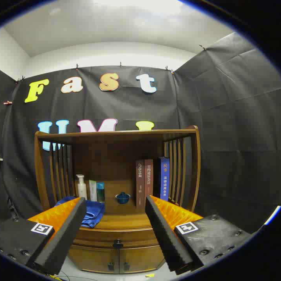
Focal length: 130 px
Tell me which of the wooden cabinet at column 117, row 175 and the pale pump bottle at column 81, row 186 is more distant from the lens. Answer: wooden cabinet
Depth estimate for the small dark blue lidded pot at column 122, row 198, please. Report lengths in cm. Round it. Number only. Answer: 56
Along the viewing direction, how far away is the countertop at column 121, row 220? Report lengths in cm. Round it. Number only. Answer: 40
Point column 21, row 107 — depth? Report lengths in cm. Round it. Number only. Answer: 88
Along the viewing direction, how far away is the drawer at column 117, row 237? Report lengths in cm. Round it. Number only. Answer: 31
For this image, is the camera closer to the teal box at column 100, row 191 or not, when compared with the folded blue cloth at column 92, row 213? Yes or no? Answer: No.
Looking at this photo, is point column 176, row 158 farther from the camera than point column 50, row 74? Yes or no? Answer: No.
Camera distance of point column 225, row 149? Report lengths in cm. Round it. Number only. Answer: 79
